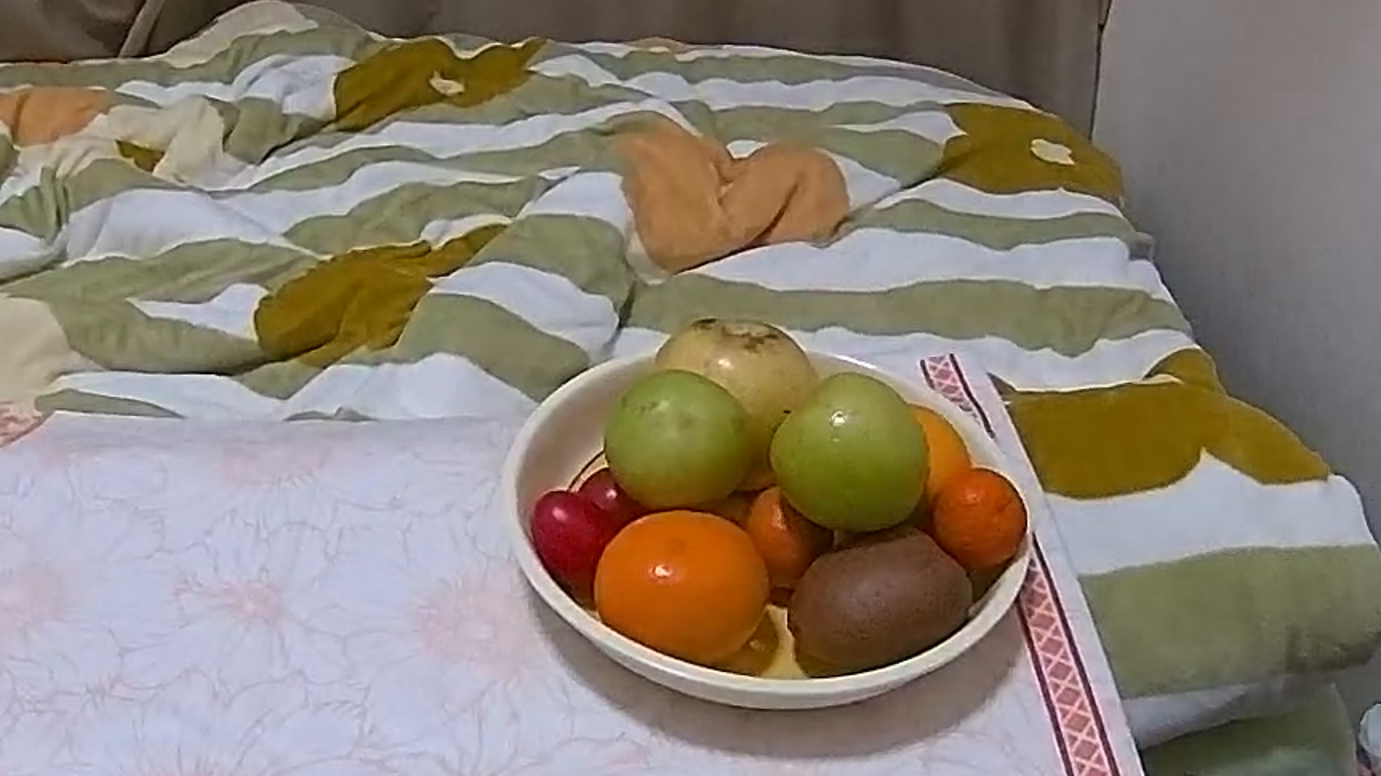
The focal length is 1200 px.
What would you say the width of the kiwi is? (Unit: millimeters) Just the number.
42
So how long's the kiwi? (Unit: millimeters) Just the number.
64
